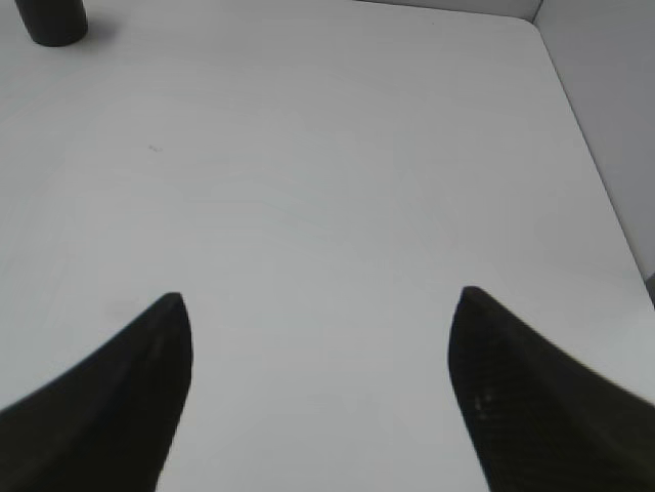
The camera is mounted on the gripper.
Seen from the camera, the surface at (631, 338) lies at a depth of 14.0 inches.
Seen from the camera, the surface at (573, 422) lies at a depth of 2.8 inches.
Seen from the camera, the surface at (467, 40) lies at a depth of 22.3 inches.
